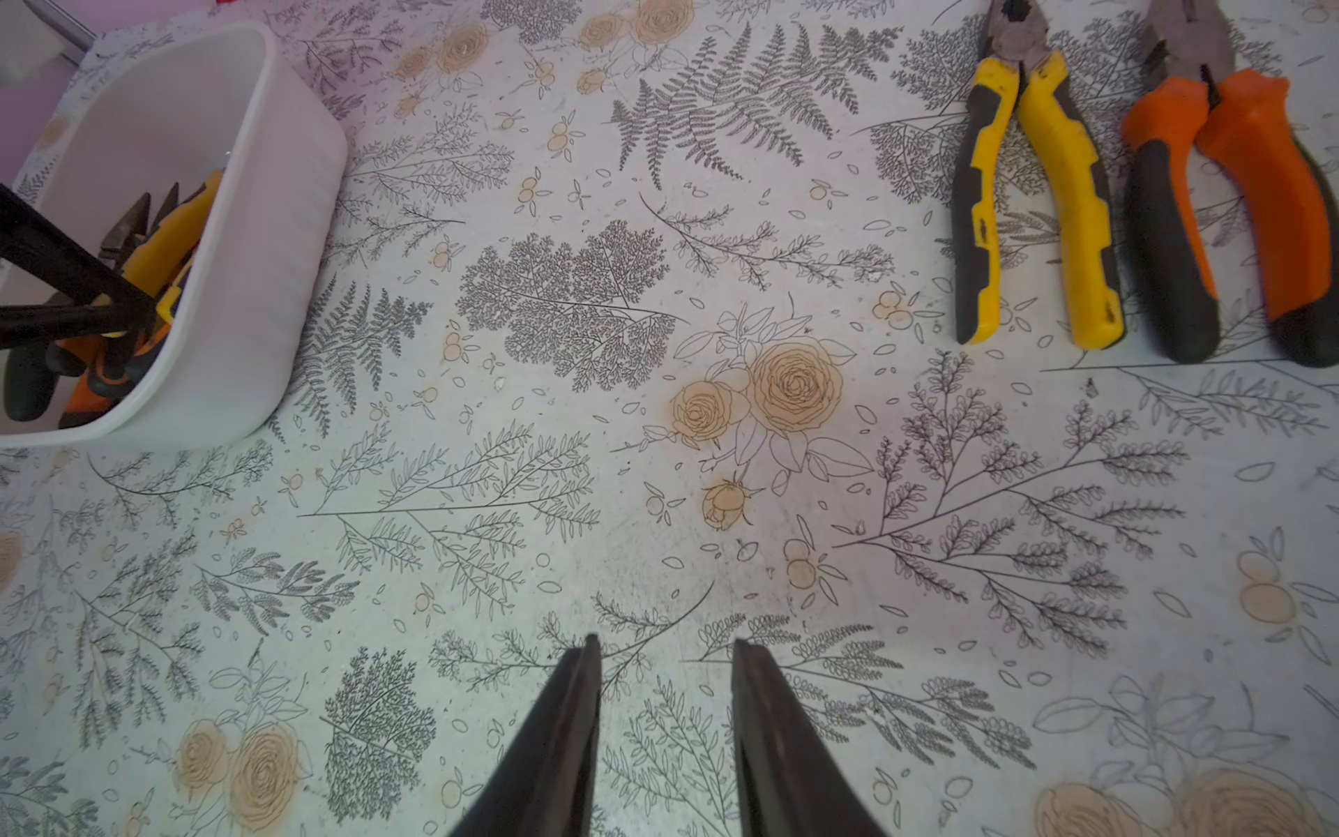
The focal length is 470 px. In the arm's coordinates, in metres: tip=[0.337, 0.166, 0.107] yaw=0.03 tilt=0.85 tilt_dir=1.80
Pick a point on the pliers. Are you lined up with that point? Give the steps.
Pliers: pixel (1020, 65)
Spot straight below the gripper: (716, 642)
Gap right in the picture ≈ 0.144 m
Gap up in the picture ≈ 0.218 m
Picture right, in the arm's axes = (cos(yaw), sin(yaw)) = (cos(0.03), sin(0.03)) = (1.000, 0.030)
Picture up, in the arm's axes = (-sin(yaw), cos(yaw)) = (-0.030, 1.000)
Move = gap right * picture right + gap up * picture up = 0.144 * (1.000, 0.030) + 0.218 * (-0.030, 1.000) = (0.137, 0.222) m
Target = tip + move = (0.337, 0.166) + (0.137, 0.222) = (0.474, 0.388) m
Length of the move = sqrt(0.137^2 + 0.222^2) = 0.261 m
Lined up (within 0.02 m)? 0.261 >= 0.02, so no
